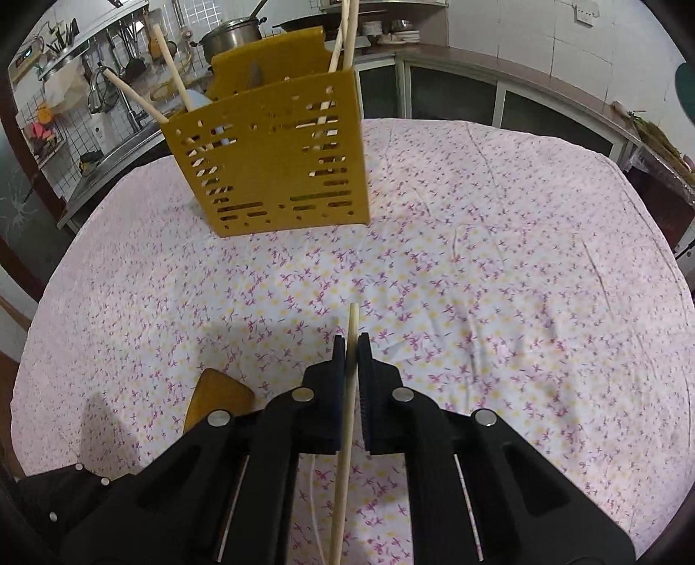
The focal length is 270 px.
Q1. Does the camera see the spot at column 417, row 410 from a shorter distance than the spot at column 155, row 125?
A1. yes

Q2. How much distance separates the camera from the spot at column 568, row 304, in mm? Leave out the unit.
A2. 153

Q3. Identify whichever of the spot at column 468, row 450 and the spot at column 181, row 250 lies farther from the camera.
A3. spot at column 181, row 250

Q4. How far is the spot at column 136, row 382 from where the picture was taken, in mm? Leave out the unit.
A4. 161

